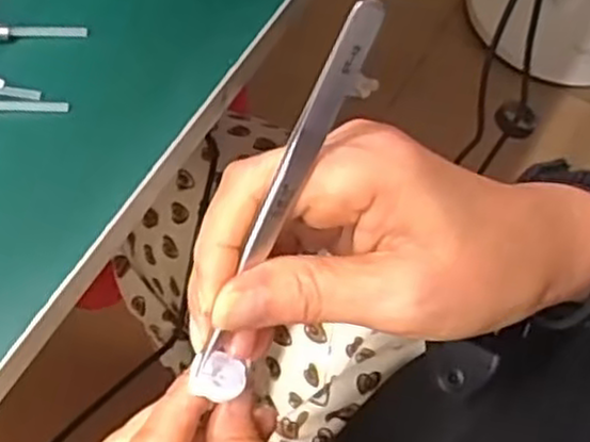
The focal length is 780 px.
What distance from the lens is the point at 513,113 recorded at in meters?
0.649

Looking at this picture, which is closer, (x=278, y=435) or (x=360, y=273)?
(x=360, y=273)

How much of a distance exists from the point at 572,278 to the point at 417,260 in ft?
0.203

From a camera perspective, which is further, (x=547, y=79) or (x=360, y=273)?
(x=547, y=79)

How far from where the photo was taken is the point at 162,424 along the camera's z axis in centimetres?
25.6

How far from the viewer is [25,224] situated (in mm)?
276

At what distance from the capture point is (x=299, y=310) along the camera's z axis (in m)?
0.245

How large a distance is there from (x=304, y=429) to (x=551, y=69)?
871 millimetres

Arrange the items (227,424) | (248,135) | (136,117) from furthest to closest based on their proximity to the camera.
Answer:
(248,135) > (136,117) > (227,424)

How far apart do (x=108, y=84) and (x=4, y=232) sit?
2.92 inches

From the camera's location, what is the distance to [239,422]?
27.5 cm

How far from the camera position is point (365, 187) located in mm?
239

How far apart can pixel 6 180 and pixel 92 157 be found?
0.033 m

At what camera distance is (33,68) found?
11.93 inches

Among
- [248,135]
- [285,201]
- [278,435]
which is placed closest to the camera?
[285,201]

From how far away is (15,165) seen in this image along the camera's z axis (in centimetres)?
28.5

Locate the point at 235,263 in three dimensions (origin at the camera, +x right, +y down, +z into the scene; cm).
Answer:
(-1.9, 1.3, 24.2)

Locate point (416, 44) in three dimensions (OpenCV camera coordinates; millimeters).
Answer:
(173, -257, 1180)

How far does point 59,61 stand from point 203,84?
5.9 centimetres

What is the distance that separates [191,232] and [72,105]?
280mm

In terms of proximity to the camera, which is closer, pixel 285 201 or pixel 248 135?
pixel 285 201

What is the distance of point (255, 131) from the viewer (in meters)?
0.596

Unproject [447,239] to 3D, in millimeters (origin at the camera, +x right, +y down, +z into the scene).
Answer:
(45, 6, 244)
